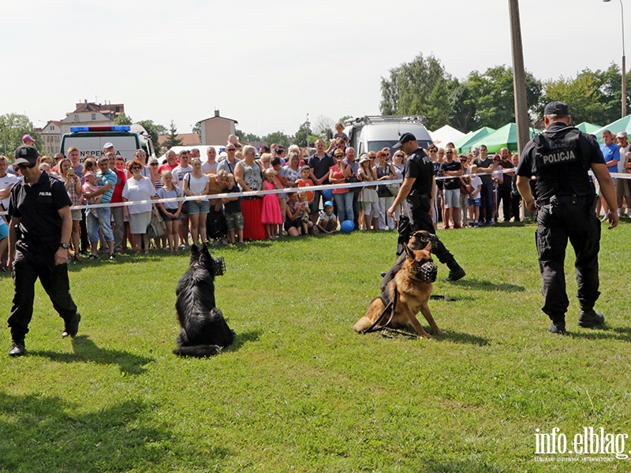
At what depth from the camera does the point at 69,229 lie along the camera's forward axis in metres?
6.53

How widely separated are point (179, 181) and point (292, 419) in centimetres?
969

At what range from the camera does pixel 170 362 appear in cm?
593

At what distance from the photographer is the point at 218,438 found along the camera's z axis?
429 centimetres

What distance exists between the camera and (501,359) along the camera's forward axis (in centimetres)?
567

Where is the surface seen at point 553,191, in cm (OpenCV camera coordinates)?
(240, -45, 641)

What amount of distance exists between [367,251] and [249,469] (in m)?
8.41

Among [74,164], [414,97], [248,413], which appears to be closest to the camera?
[248,413]

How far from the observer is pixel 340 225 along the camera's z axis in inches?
603

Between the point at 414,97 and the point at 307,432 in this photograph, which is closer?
the point at 307,432

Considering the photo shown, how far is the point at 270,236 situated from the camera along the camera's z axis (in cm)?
1422

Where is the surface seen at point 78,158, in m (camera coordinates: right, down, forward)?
(-5.14, -1.69, 13.58)

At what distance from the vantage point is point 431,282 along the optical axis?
20.7 ft

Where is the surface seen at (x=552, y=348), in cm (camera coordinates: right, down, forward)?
(222, 105, 594)

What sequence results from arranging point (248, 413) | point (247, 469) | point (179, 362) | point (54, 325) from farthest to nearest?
point (54, 325) → point (179, 362) → point (248, 413) → point (247, 469)

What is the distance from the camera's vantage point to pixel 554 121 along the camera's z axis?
21.2ft

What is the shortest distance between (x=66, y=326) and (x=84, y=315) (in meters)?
1.01

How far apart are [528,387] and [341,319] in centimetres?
271

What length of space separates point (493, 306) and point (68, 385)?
191 inches

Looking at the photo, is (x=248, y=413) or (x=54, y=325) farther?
(x=54, y=325)

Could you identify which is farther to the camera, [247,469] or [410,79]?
[410,79]

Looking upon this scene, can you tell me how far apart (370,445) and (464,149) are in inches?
1270

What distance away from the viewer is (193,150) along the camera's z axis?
13.9 meters
